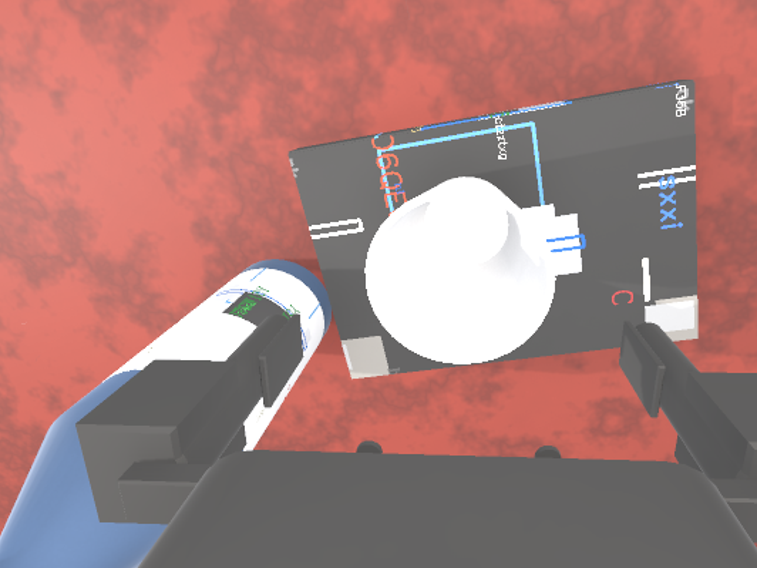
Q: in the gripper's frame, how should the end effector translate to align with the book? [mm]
right by 48, up by 45
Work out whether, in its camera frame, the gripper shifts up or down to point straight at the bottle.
down
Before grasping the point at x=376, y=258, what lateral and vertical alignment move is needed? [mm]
left by 31, up by 23
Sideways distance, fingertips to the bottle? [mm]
left by 115
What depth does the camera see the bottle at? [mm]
138
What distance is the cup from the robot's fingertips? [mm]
82
